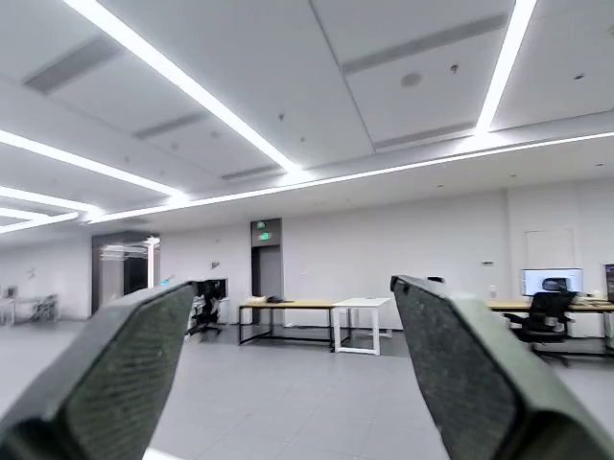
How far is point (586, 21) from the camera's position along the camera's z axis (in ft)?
5.744

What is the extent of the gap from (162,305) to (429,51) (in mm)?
2533

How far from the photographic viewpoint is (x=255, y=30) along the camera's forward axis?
1.782 meters

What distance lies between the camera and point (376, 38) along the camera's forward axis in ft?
6.154

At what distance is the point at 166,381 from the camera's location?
7.9 centimetres

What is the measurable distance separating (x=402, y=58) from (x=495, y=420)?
2519 millimetres

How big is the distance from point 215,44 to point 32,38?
3.574ft

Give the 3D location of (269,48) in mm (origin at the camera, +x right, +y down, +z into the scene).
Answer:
(-222, -1353, 1922)

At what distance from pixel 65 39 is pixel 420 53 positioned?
2.269m

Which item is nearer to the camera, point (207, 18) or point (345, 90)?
point (207, 18)

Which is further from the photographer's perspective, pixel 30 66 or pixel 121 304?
pixel 30 66

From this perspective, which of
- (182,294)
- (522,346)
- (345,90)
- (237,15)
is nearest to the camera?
(522,346)

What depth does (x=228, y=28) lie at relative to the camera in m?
1.758

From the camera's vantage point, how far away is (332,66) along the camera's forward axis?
209.4 centimetres

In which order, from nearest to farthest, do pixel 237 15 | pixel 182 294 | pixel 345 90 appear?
pixel 182 294, pixel 237 15, pixel 345 90

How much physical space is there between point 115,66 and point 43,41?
1.314 feet

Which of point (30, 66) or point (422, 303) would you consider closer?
point (422, 303)

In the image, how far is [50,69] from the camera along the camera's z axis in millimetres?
1961

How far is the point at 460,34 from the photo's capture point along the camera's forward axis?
186.6 cm

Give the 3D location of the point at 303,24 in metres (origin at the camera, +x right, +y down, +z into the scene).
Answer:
(0.005, -1.384, 1.759)

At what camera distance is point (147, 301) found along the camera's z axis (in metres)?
0.071

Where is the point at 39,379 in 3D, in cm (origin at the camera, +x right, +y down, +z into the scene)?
(-5.0, 2.4, 5.4)

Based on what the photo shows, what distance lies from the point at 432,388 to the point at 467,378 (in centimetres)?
1.6
